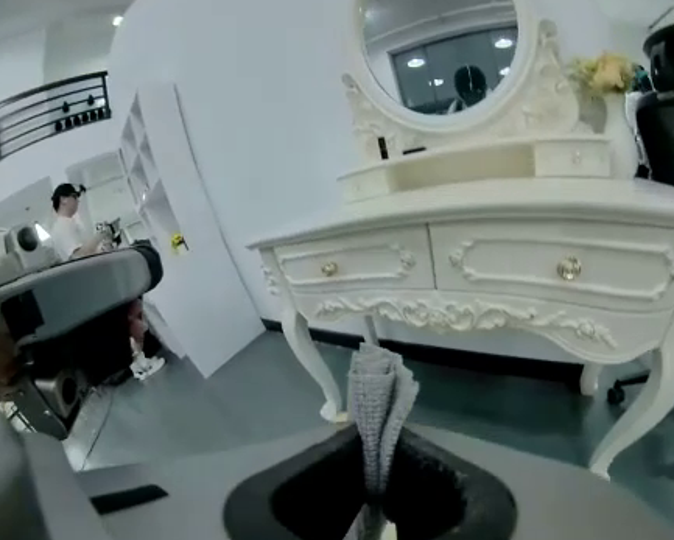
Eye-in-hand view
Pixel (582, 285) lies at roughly 21 centimetres from the camera.
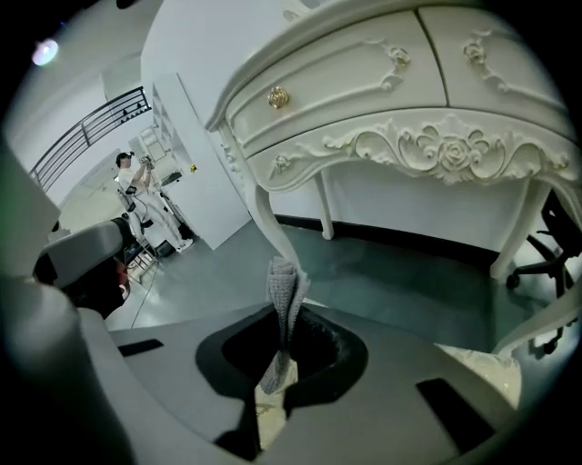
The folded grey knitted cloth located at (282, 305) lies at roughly 10 centimetres from the camera.
